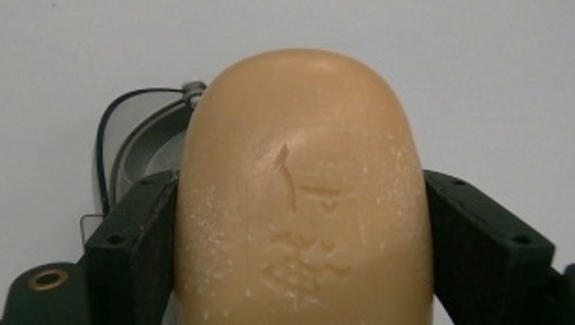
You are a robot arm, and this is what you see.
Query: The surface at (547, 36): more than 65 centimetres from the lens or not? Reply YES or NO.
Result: NO
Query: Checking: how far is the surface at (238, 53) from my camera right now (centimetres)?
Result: 23.1
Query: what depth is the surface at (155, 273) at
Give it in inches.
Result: 2.9
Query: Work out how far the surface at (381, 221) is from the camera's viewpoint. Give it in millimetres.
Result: 78
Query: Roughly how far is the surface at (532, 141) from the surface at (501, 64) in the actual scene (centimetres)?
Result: 5.6
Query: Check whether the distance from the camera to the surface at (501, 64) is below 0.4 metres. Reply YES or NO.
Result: YES
